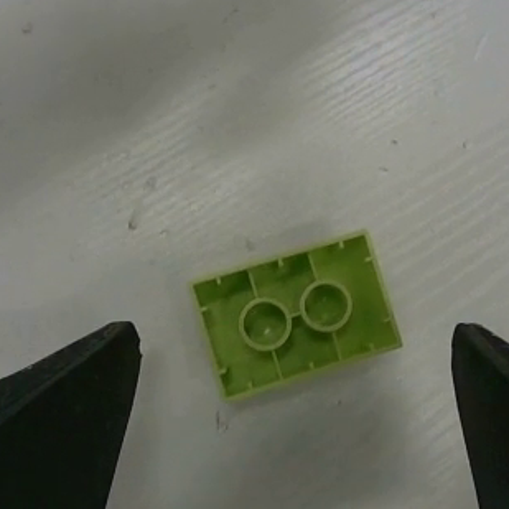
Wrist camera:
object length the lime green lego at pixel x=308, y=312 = 2.0 inches
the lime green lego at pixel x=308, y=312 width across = 1.3 inches
